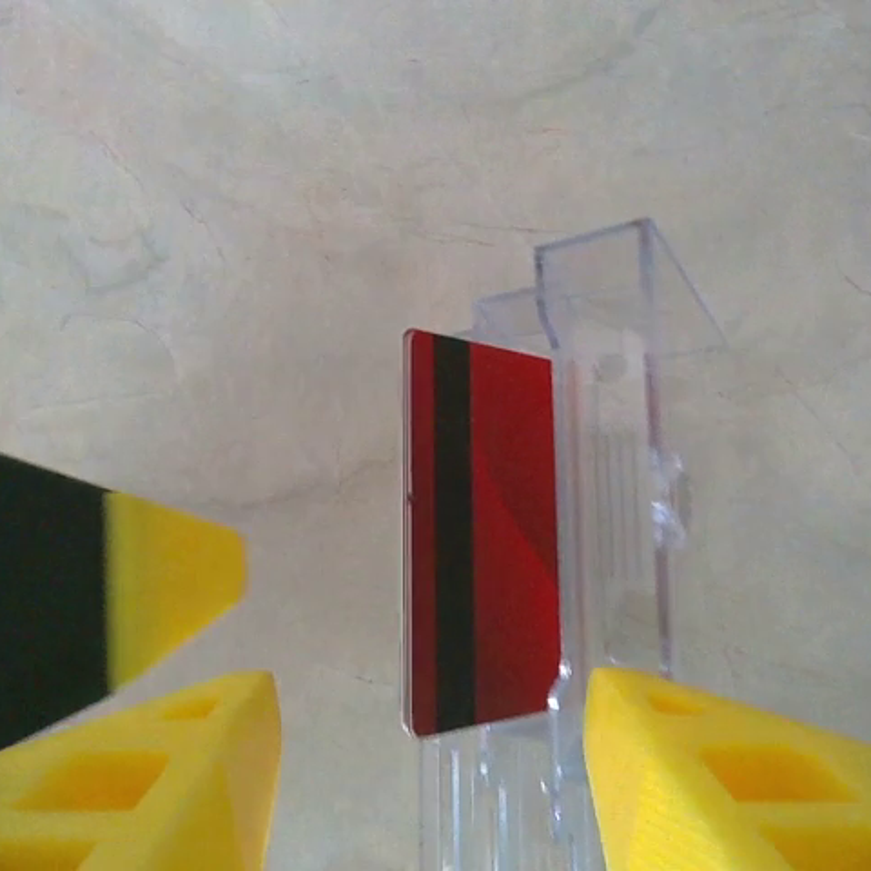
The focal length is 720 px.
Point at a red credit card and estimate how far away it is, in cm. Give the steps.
Location: (481, 606)
Endpoints: (481, 345), (481, 723)
Size in the image = 723 - 345 = 378 px
True size ≈ 8.6 cm
Distance from the camera = focal length × true size / size in the image = 720 × 8.6 / 378 = 16.4 cm
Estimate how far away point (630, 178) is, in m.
0.235
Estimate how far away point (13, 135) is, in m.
0.451
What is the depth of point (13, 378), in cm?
41.4
